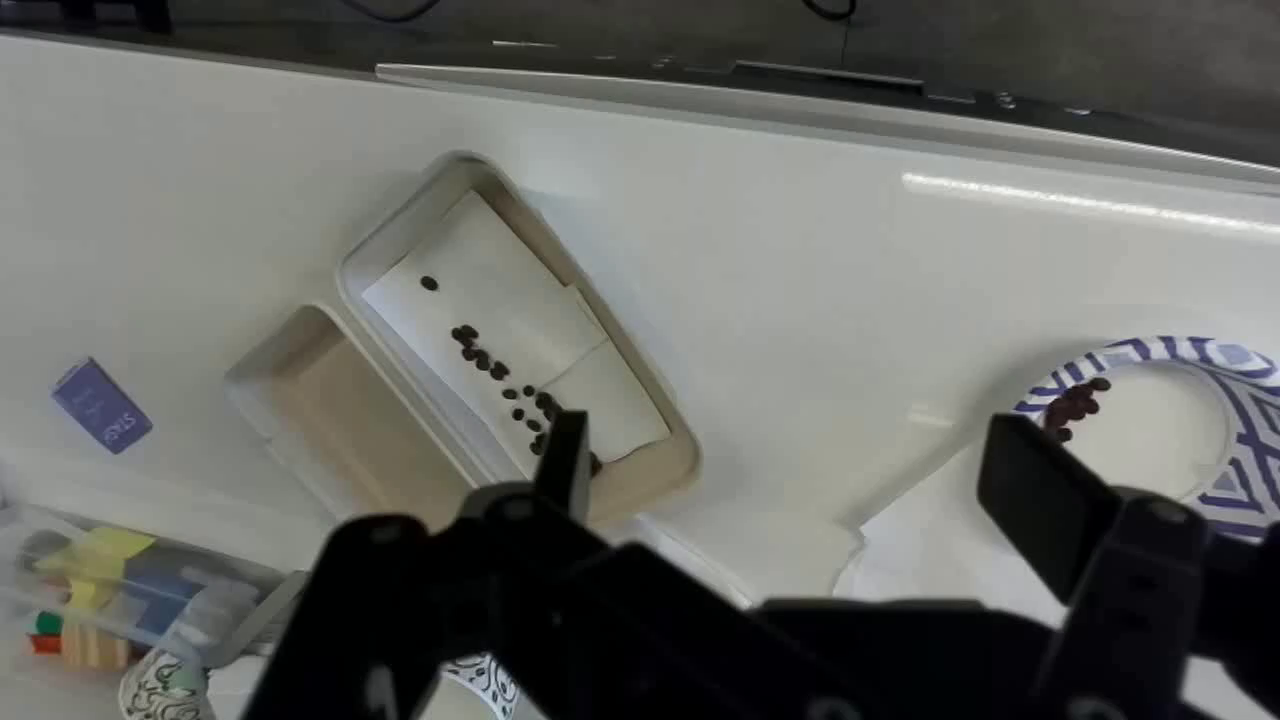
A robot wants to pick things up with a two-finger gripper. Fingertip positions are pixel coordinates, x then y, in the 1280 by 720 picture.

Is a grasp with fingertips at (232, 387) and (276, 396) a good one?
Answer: Yes

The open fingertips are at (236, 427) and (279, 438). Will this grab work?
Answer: No

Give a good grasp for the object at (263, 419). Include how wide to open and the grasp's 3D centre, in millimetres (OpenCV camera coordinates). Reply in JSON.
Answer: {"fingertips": [[257, 334], [289, 362]], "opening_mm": 31, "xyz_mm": [-278, -11, 549]}

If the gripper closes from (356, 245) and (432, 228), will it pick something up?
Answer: No

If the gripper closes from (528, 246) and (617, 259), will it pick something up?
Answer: No

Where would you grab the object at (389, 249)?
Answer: [[543, 281], [603, 222]]

